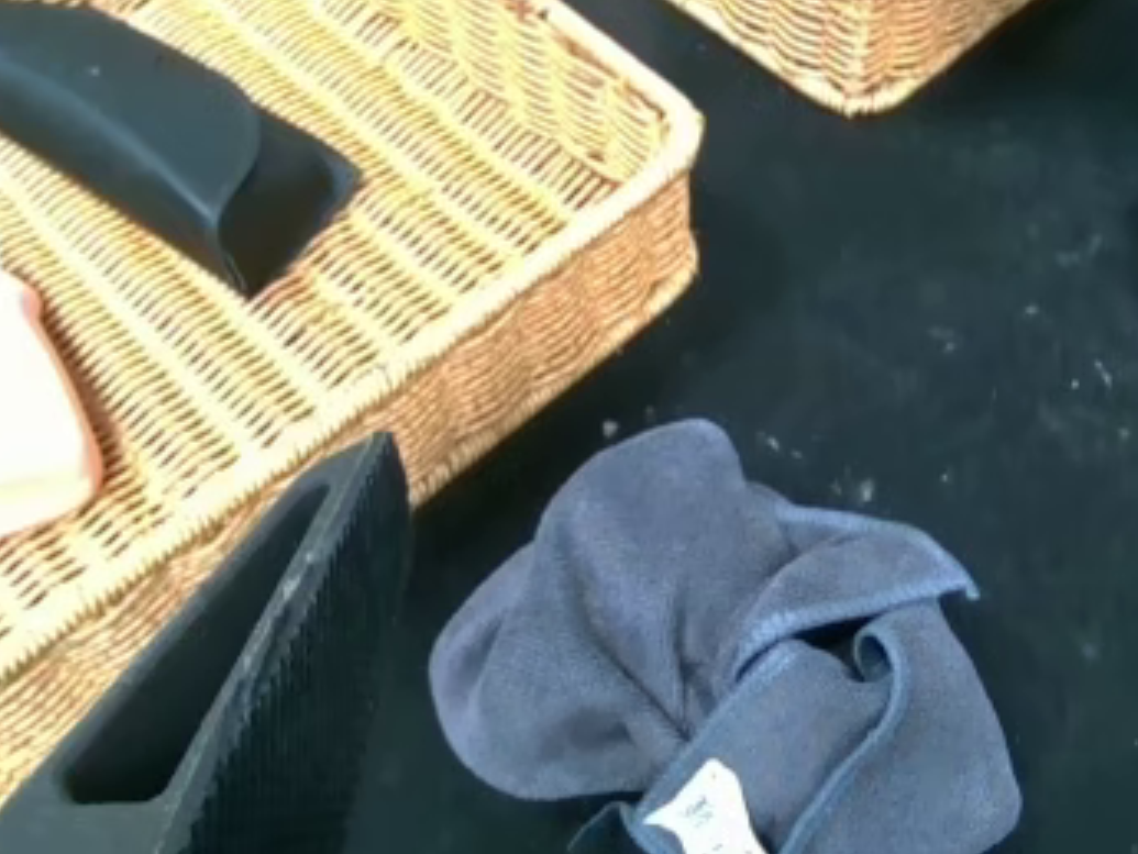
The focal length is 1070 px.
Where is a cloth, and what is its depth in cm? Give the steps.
Location: (720, 680)
Endpoints: (519, 551), (1007, 834)
Size in the image = √((1007 - 519)² + (834 - 551)²) = 564 px
Physical size ≈ 14.9 cm
Depth = focal length · physical size / size in the image = 1070 · 14.9 / 564 = 28.3 cm
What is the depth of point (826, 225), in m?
0.42
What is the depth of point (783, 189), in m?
0.43
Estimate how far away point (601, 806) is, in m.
0.31
